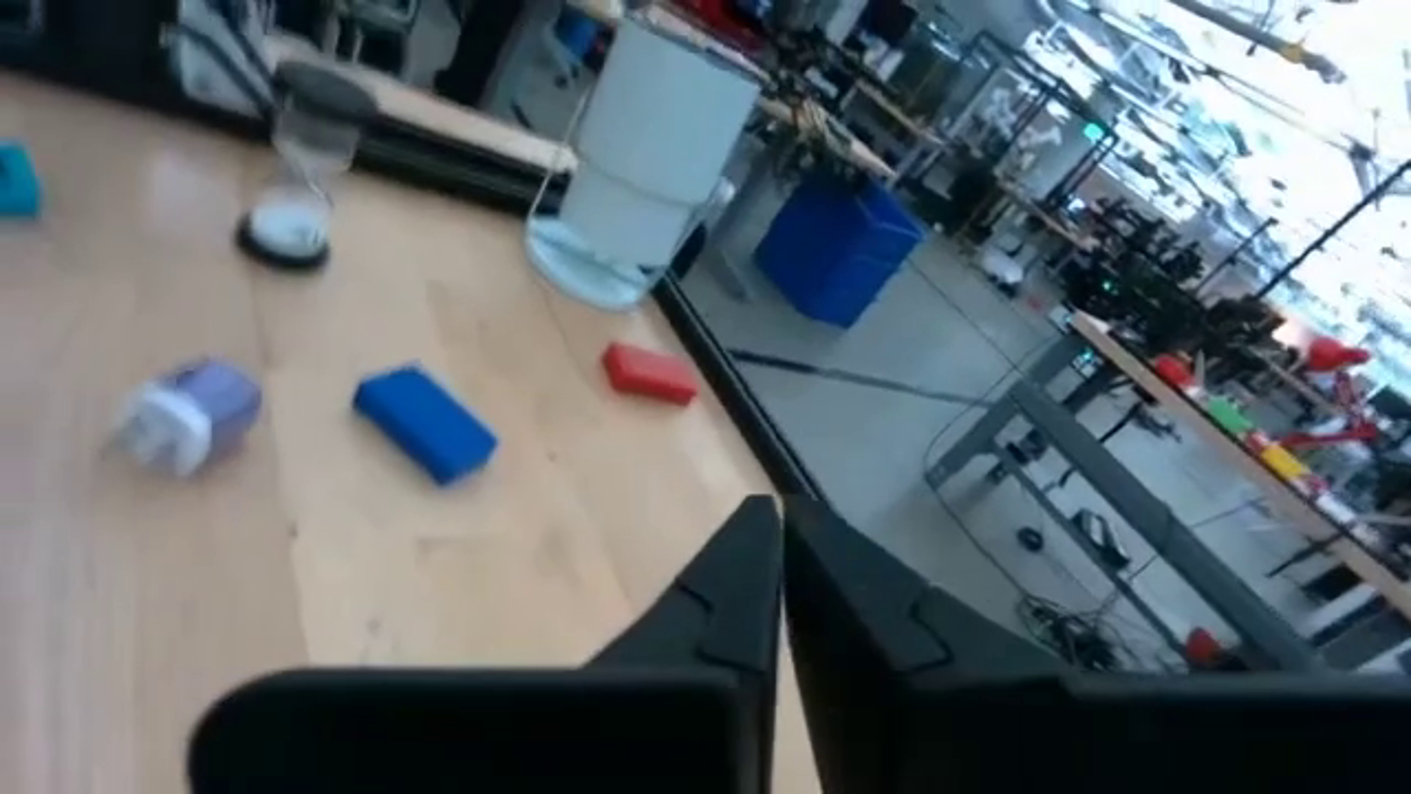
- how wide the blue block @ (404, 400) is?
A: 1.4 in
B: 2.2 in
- A: 1.4 in
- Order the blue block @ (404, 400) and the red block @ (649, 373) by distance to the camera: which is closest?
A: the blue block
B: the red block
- A: the blue block
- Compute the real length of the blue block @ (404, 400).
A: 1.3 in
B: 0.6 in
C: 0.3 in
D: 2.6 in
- D: 2.6 in
